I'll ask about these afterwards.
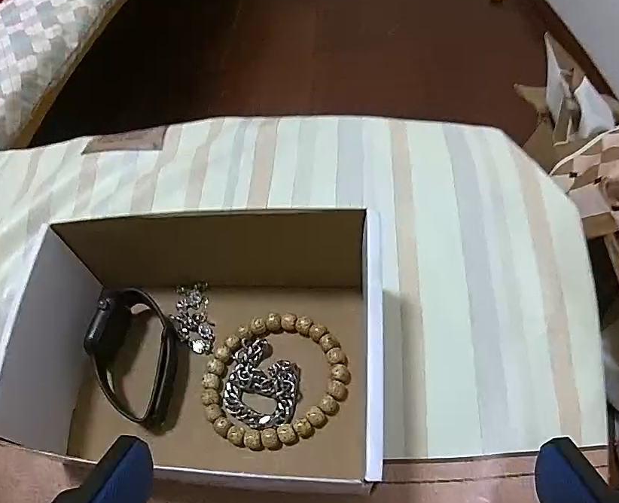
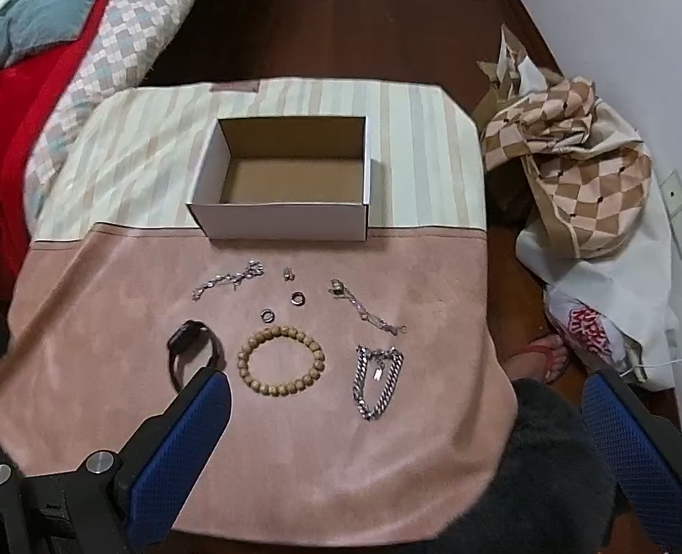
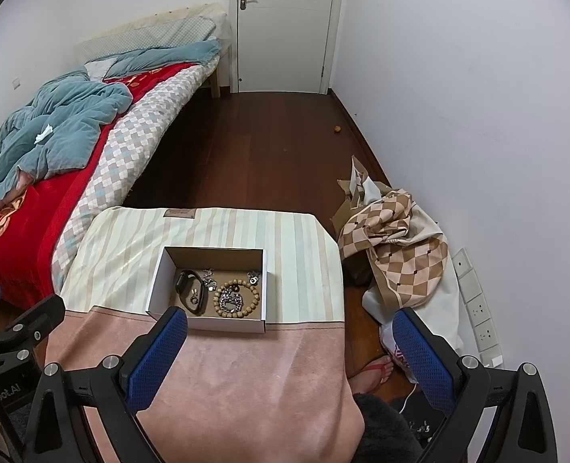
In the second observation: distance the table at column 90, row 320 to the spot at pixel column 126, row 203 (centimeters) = 14.6
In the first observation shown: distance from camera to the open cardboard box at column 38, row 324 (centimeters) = 21.3
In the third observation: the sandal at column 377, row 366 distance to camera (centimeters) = 65.2
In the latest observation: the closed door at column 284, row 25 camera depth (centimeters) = 156.5
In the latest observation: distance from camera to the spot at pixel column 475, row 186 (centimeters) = 59.9
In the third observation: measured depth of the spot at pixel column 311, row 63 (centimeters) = 188.3
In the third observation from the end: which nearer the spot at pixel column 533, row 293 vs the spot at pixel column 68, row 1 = spot at pixel column 533, row 293
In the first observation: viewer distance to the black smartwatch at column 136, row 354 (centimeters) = 25.0
